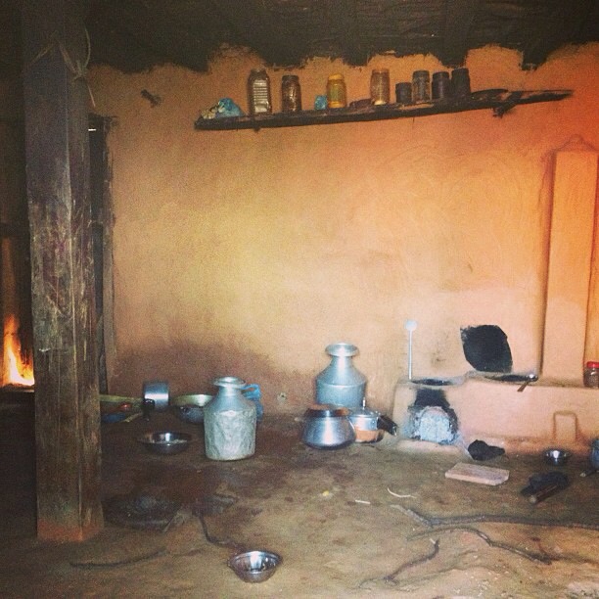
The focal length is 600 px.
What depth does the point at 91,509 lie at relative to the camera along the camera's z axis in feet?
11.4

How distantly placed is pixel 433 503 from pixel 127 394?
3.75 m

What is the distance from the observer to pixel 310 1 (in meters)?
4.43

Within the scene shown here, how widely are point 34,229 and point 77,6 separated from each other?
125 centimetres

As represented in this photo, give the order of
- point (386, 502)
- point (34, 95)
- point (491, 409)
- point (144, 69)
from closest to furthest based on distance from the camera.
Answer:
point (34, 95) < point (386, 502) < point (491, 409) < point (144, 69)

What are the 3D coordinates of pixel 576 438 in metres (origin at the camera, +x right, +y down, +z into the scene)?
(2.31, 1.16, 4.98)

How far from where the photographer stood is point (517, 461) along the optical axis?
16.1 feet

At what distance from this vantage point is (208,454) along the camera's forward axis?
486 cm

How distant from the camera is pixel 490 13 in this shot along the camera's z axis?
4.70m

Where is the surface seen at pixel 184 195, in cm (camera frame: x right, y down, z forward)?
(-120, -109, 627)

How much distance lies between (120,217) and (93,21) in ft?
6.89

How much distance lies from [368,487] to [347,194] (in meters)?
2.86

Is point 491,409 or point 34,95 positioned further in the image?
point 491,409

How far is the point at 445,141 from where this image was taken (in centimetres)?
559

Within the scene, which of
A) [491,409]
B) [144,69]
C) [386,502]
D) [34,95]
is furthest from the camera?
[144,69]

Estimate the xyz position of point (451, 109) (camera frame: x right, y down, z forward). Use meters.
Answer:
(1.39, -1.73, 5.46)

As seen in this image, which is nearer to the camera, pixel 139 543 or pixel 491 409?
pixel 139 543

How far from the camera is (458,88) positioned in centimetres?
534

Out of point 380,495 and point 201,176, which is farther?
point 201,176

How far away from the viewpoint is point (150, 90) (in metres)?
6.23

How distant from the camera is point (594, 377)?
512cm

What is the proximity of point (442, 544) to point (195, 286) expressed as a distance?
3.79m

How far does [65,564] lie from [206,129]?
14.1ft
